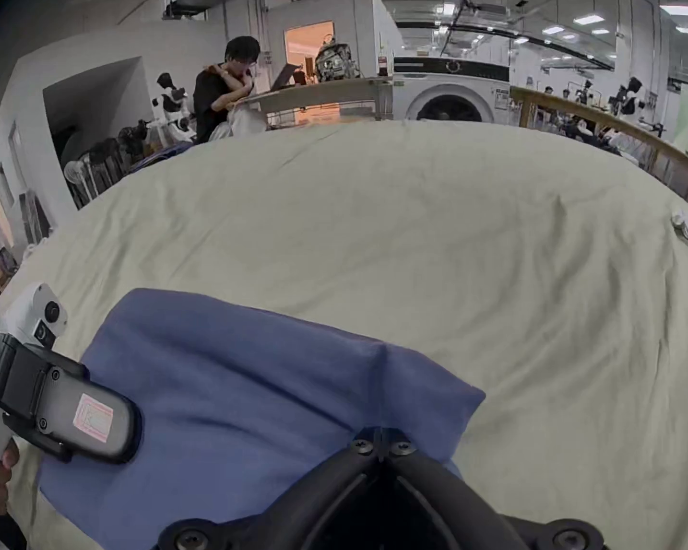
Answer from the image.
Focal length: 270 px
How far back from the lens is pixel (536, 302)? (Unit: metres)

Approx. 0.152 metres

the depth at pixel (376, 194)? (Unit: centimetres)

Approx. 29.4 centimetres

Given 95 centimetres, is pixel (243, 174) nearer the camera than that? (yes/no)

Yes

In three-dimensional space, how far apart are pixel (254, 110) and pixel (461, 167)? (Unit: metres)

Approx. 1.602 metres

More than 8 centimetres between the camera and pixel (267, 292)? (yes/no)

Yes

